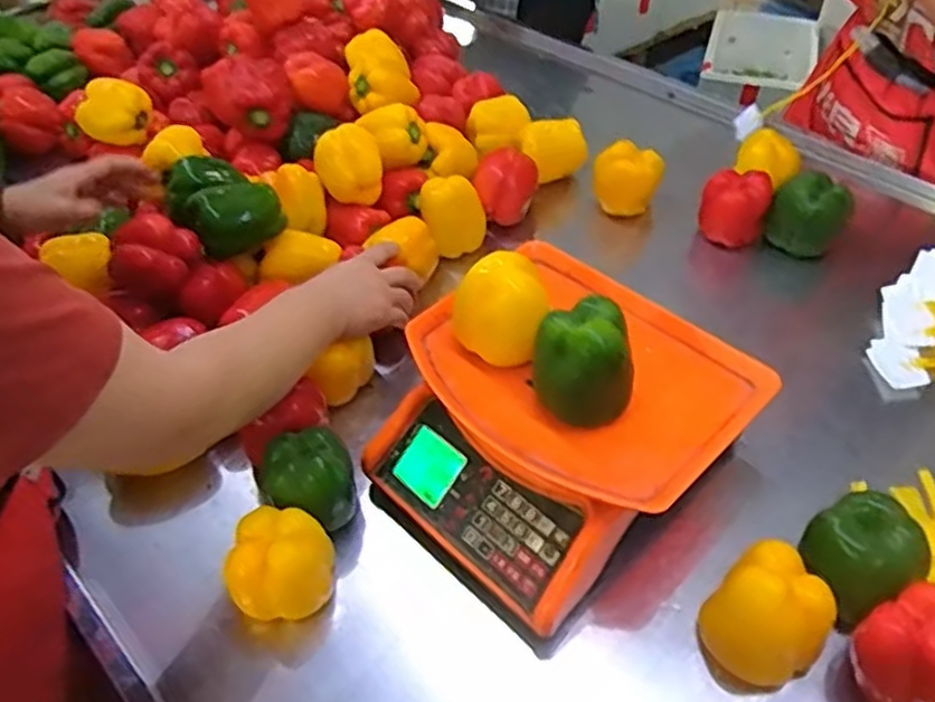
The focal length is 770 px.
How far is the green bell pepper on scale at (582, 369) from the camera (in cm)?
61.8
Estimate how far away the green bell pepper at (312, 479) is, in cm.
69.2
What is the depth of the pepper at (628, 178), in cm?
99.9
